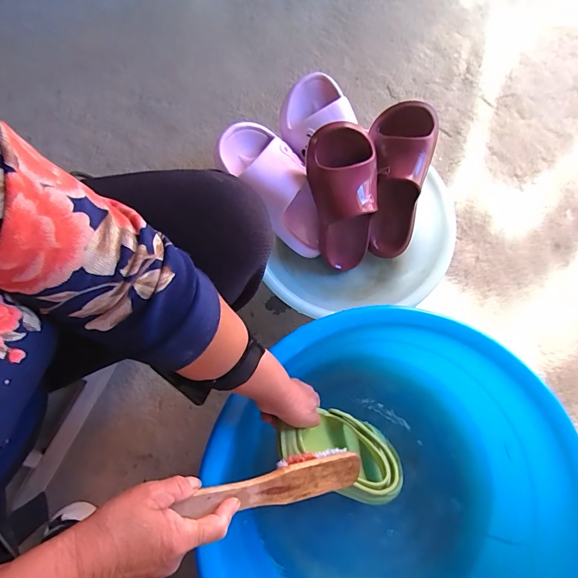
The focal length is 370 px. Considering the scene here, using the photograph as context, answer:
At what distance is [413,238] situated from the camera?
2.082 feet

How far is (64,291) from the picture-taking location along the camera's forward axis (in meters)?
0.231

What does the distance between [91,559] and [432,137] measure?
622 millimetres

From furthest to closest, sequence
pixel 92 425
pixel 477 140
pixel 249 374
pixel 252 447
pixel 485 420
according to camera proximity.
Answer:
pixel 477 140 → pixel 92 425 → pixel 485 420 → pixel 252 447 → pixel 249 374

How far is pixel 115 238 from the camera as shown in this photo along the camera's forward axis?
0.815 ft

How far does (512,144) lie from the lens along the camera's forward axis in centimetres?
74.8

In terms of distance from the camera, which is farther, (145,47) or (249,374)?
(145,47)

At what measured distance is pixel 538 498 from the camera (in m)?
0.478

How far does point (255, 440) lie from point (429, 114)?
51.5 cm

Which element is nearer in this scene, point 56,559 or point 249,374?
point 56,559

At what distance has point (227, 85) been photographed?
0.735m

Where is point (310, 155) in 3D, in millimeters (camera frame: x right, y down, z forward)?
(32, -192, 532)

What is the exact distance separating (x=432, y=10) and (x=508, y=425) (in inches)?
33.68

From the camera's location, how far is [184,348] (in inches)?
11.52

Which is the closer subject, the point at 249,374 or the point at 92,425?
the point at 249,374

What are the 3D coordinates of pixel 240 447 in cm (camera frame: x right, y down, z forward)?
(-5.8, 18.7, 43.5)

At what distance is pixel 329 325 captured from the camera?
0.465m

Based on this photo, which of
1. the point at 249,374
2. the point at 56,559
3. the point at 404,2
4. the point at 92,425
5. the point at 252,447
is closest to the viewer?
the point at 56,559

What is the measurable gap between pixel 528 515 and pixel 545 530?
24mm

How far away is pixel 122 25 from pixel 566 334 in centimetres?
106.1

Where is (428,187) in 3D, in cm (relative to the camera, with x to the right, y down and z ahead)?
(22.9, -16.6, 60.7)

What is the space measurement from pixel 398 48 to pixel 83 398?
2.973 feet

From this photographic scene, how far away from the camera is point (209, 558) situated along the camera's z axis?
41.4 centimetres
